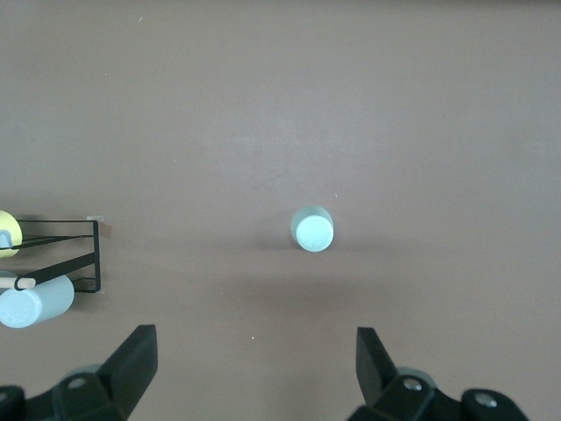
Estimate the distance from the camera to the spot at pixel (162, 369).
(1) 0.351 m
(2) 0.630 m
(3) 0.195 m
(4) 1.130 m
-> 2
What distance separates the spot at pixel (409, 65) from the camera?
(1) 0.909 m
(2) 0.564 m
(3) 0.217 m
(4) 0.350 m
-> 2
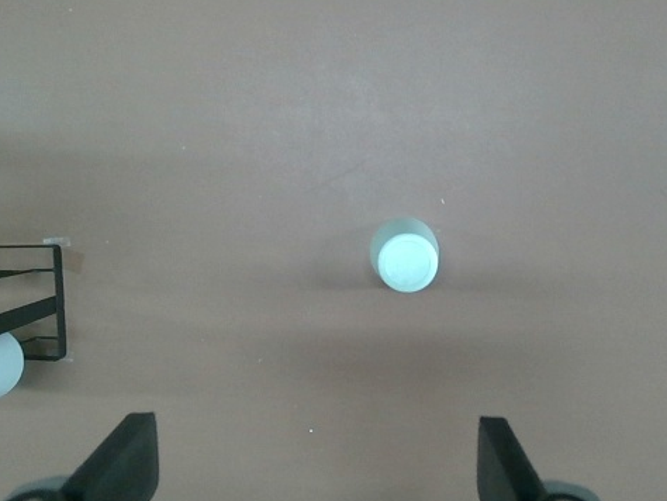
Estimate the distance from the camera to the mint cup near (404, 259).
(1) 0.286 m
(2) 0.505 m
-> 2
What distance separates the spot at pixel (65, 337) from the camera?
(1) 0.363 m
(2) 0.636 m
-> 2
